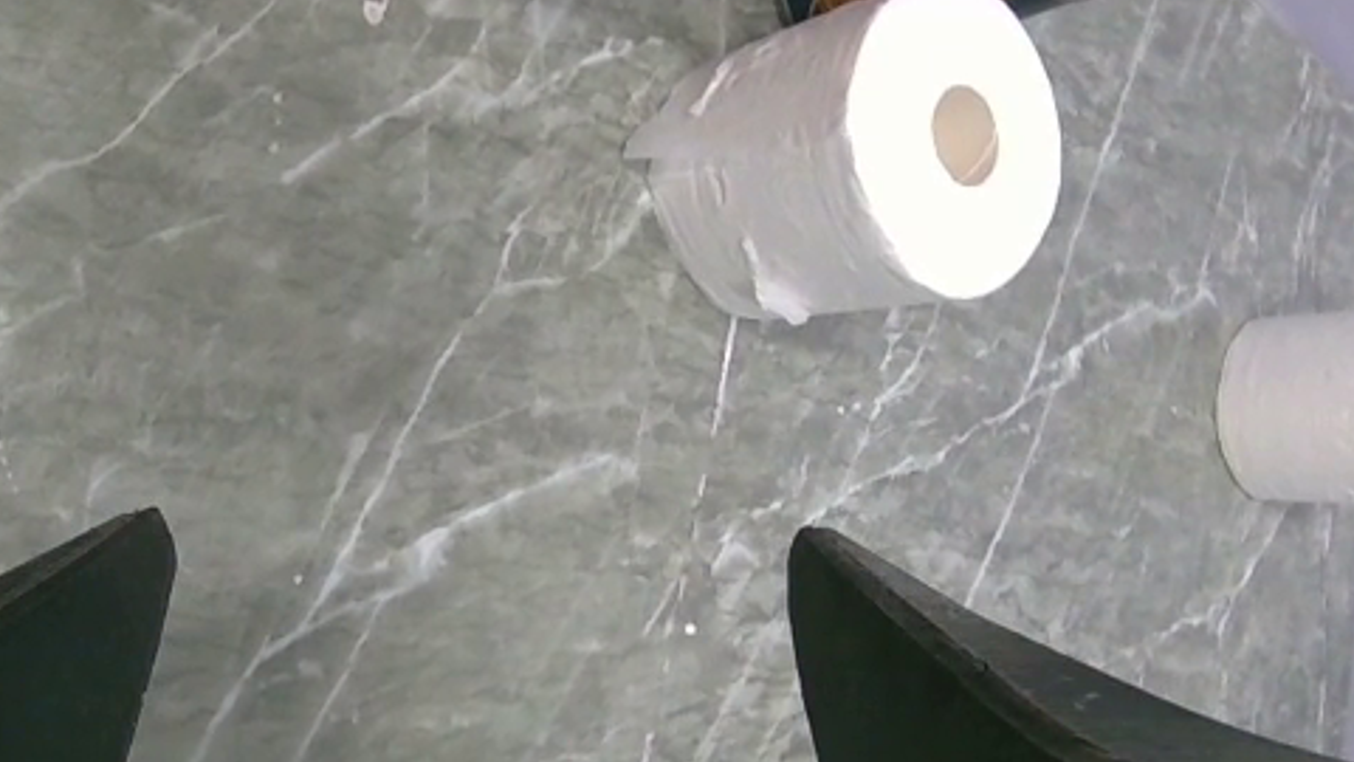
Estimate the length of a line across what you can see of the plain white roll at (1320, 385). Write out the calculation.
True size ≈ 10.7 cm
Edge pixels: (1320, 314), (1320, 500)
Size in the image = 500 - 314 = 186 px
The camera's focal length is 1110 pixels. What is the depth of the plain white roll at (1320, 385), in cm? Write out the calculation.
Depth = focal length · true size / size in the image = 1110 · 10.7 / 186 = 63.9 cm
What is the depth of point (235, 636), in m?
0.343
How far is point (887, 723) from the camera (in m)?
0.108
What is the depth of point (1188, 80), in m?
0.637
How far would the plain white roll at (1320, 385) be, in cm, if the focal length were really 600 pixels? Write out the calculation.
Depth = focal length · true size / size in the image = 600 · 10.7 / 186 = 34.5 cm
